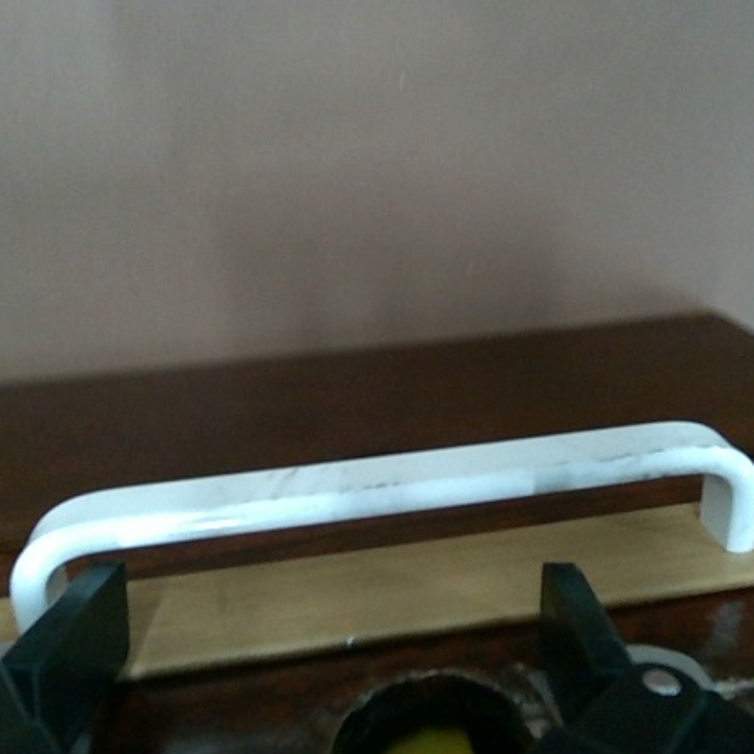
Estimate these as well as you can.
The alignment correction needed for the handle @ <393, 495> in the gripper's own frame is 1.4cm to the right and 2.8cm up.
